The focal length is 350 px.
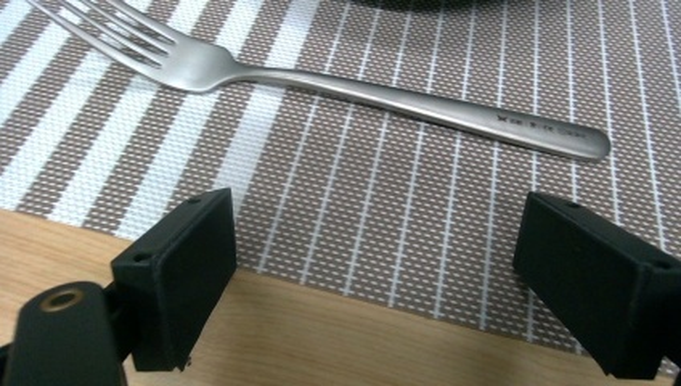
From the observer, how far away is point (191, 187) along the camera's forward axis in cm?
11.1

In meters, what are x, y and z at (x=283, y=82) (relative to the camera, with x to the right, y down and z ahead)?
(-0.020, -0.039, 0.124)

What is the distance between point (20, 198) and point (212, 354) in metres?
0.081

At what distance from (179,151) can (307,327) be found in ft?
0.231

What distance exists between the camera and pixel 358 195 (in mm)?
110

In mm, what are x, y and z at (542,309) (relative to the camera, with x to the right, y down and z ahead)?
(56, 32, 96)

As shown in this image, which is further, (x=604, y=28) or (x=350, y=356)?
(x=604, y=28)

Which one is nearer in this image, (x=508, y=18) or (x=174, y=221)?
(x=174, y=221)

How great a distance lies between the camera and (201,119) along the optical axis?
0.397 feet

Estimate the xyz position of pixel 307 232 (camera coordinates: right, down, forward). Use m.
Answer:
(-0.010, 0.012, 0.105)

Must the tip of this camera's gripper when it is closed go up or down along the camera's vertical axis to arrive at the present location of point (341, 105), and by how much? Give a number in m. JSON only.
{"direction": "up", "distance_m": 0.037}

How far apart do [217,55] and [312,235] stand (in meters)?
0.077

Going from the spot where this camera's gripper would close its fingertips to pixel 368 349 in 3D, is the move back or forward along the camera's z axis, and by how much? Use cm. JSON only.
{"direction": "back", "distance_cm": 2.0}

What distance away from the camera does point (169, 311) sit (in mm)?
61

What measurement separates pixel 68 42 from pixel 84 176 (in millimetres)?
63

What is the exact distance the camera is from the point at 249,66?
0.126 meters

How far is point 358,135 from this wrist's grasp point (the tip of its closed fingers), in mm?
27

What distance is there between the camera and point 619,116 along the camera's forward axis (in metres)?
0.122

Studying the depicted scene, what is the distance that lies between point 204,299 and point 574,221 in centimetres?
7.8

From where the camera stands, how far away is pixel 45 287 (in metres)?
0.099

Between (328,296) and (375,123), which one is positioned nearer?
(328,296)

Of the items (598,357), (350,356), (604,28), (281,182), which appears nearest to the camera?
(598,357)

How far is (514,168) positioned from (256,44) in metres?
0.105

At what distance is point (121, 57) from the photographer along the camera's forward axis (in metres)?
0.121

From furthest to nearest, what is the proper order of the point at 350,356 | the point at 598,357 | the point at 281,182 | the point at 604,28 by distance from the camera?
the point at 604,28 → the point at 281,182 → the point at 350,356 → the point at 598,357

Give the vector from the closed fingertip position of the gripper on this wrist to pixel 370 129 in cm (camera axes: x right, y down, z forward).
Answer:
(0.2, -2.8, 0.7)

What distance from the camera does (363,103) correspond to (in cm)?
12.4
